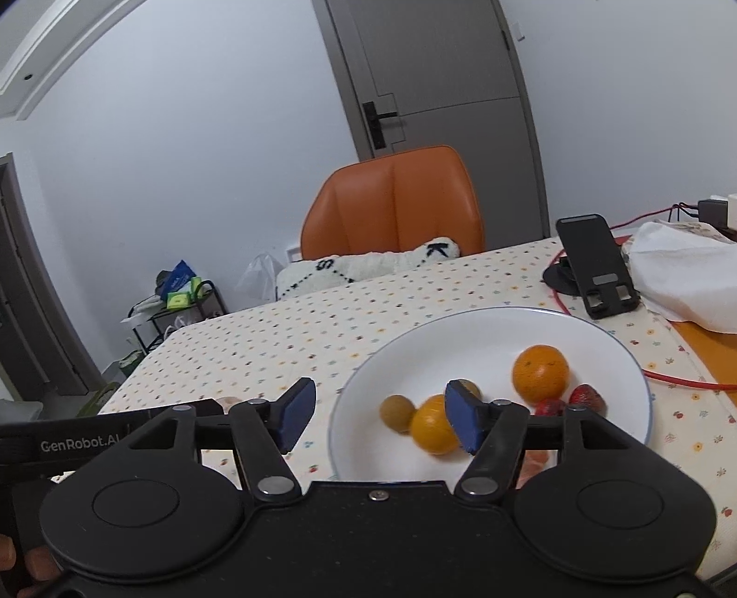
Estimate the extra distance from the camera to the spot at column 222, row 117 compared with the white plate near column 615, row 342. Answer in a sentence.
Depth difference is 131.5 cm.
What's the depth of the phone stand near column 593, row 275 in this frame? Tell me briefly.
About 29.7 cm from the camera.
Is the small brownish fruit near column 398, row 412 more remote from the camera than the spot at column 624, row 184? (Y/N)
N.
What distance is the blurred orange near column 433, row 425 from the camera at? Tell me briefly.
Roughly 19.6 cm.
